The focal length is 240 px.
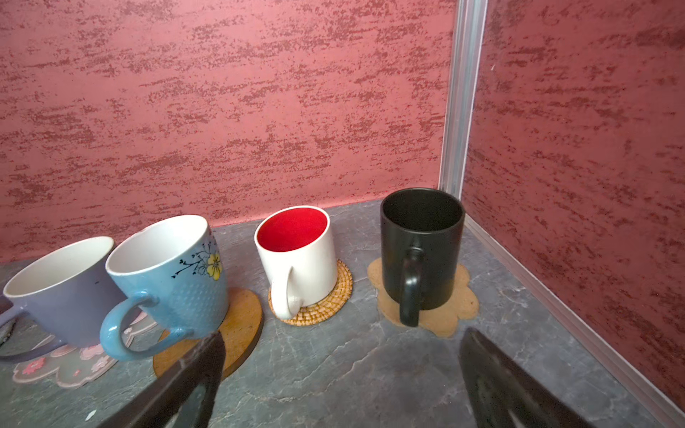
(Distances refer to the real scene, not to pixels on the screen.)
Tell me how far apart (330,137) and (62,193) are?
0.489 meters

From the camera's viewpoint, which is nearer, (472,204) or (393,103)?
(393,103)

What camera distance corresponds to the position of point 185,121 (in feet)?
1.302

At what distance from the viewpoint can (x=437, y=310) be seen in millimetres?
257

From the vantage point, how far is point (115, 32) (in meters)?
0.333

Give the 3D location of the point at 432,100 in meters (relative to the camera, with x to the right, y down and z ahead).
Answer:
(0.172, -0.186, 0.438)

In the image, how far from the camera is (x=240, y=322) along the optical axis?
267mm

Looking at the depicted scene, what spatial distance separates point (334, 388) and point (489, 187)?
0.375m

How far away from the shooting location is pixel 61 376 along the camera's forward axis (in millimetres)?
249

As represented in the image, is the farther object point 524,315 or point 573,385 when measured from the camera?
point 524,315

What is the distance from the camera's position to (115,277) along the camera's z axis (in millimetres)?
192

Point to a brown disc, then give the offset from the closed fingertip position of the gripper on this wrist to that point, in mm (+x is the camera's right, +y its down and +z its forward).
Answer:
(240, 325), offset (-107, 68, 168)

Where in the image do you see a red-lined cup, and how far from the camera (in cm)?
[299, 259], 23.8 cm

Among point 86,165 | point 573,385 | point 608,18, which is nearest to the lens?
point 573,385

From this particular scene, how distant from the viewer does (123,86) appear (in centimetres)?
36.4

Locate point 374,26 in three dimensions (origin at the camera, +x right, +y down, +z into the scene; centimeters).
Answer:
(5.7, -26.5, 37.2)

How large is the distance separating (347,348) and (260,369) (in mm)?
86

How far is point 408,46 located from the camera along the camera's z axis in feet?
1.289

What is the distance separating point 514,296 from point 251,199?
437 millimetres
